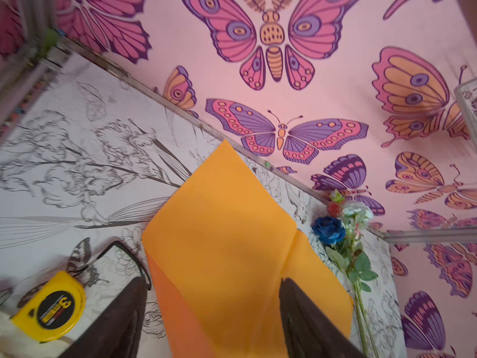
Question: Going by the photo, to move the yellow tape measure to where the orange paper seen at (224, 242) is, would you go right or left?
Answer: right

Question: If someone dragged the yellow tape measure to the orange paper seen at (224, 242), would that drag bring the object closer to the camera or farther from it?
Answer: farther

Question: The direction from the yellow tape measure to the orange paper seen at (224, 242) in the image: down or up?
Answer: up

